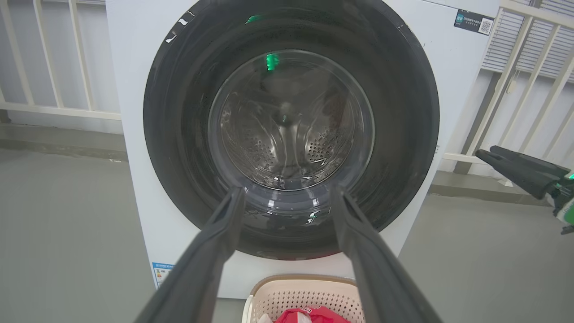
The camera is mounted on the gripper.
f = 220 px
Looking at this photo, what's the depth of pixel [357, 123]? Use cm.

39.1 centimeters

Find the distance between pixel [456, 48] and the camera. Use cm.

33.9 centimeters

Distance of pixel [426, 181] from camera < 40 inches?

yes

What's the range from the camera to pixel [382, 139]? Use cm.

37.3 centimeters

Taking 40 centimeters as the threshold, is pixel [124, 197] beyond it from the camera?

yes

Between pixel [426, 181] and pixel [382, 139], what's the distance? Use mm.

151 millimeters

